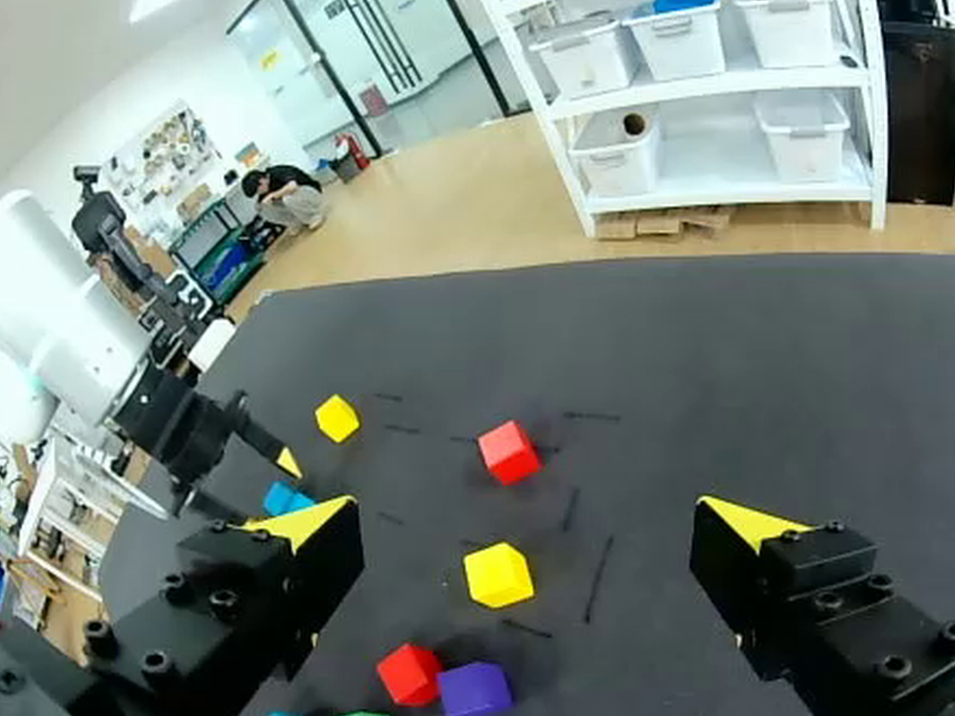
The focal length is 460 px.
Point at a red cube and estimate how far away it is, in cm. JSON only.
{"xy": [507, 451], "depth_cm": 31.2}
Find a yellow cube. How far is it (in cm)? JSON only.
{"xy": [497, 571], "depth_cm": 25.1}
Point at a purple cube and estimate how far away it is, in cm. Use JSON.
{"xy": [477, 686], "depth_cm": 20.3}
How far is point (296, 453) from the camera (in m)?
0.450
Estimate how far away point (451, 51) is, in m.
3.133
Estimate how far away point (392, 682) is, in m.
0.217
